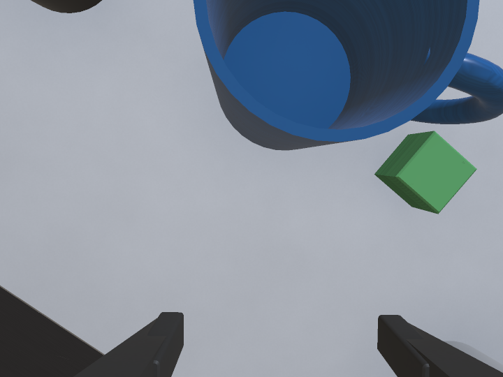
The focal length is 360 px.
[request] Estimate the left/right move needed to align the gripper with the spot at (471, 143). I need it in mm. Number only. Positive means right.
[reply] +104
[request] How far the fingers are from the block in mm? Number only.
[reply] 96
[request] Which way and how far, horizontally and vertically, to line the fingers up with the mug near (344, 67) in mm? Number only. Use signs: + is right and up.
[reply] [+36, +103]
